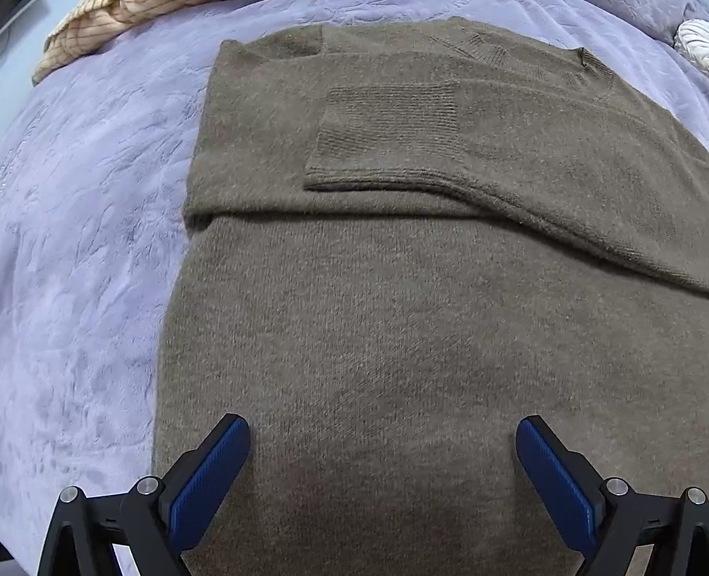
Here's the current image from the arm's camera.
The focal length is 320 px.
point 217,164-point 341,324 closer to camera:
point 341,324
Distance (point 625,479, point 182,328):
221 millimetres
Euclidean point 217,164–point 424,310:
127 millimetres
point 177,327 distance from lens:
129 millimetres
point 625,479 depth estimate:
93 millimetres
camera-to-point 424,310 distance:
125 millimetres
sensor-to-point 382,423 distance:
112 millimetres
